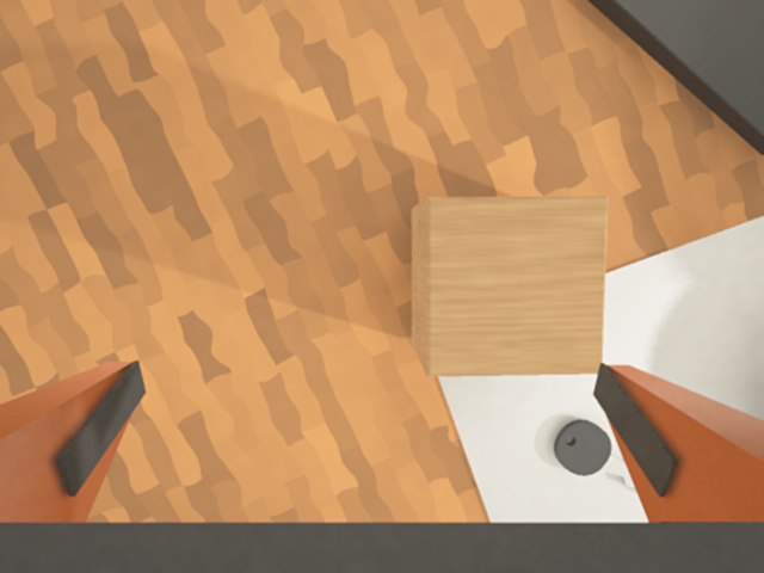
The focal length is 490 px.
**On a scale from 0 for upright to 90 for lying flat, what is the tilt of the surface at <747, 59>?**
90 degrees

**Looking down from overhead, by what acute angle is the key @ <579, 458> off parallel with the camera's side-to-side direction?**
41 degrees

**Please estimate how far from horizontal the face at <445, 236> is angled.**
0 degrees

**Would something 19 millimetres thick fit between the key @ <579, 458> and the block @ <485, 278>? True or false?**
True

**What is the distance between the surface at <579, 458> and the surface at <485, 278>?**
99 millimetres

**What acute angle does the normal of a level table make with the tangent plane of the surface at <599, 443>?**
90 degrees

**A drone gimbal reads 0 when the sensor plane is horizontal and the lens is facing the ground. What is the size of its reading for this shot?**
5 degrees

